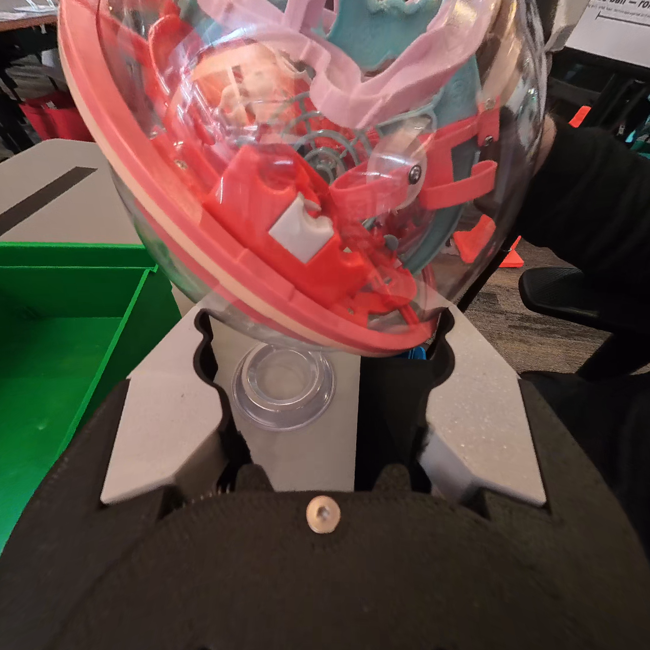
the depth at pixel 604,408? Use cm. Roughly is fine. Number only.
25
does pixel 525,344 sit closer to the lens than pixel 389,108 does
No
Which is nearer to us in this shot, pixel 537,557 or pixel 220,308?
pixel 537,557
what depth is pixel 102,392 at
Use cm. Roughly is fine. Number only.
19
